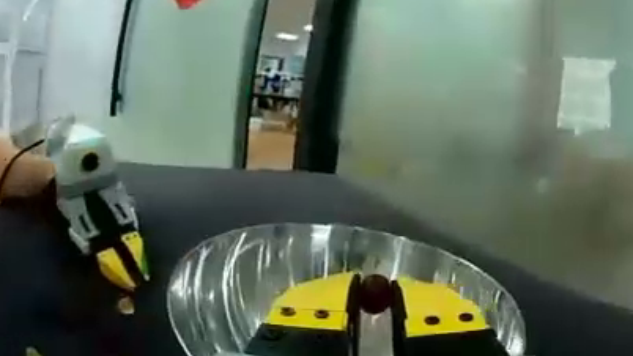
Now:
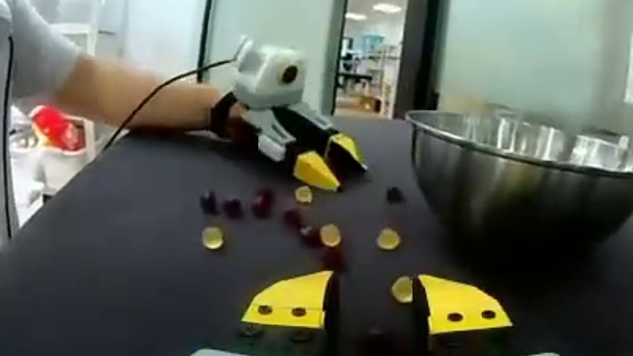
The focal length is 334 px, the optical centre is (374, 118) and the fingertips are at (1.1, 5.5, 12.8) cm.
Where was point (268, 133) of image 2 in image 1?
[75, 225]
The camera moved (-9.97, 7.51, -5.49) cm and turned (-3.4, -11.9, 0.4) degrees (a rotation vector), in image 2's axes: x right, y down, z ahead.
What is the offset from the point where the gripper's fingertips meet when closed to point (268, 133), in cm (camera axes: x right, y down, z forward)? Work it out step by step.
In image 1: (75, 225)
Lens distortion: too large to triangulate
Estimated depth: about 34.5 cm
Right of the camera: about -11.3 cm
Down from the camera: about 1.6 cm
From the fingertips = (right, down, depth) - fingertips = (-11.3, 1.6, 34.5) - (1.1, 5.5, 12.8) = (-12.4, -3.9, 21.7) cm
Is that point where the fingertips would close? no
